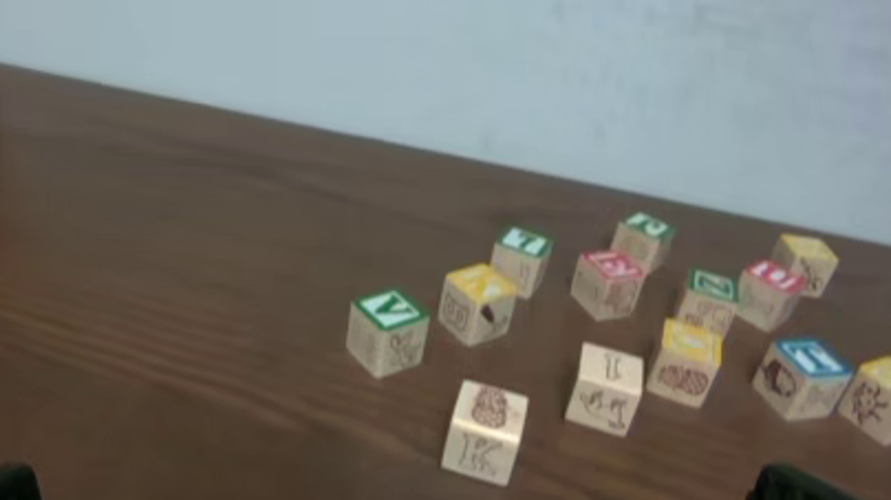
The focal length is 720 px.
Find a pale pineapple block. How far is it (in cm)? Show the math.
Location: (689, 351)
Edge pixels: (674, 399), (697, 330)
Size in the image = √((697 - 674)² + (399 - 330)²) = 73 px
True size ≈ 3.8 cm
Distance = focal length · true size / size in the image = 720 · 3.8 / 73 = 37.5 cm
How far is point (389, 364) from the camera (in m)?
0.365
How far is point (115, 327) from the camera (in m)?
0.376
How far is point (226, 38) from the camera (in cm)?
62.5
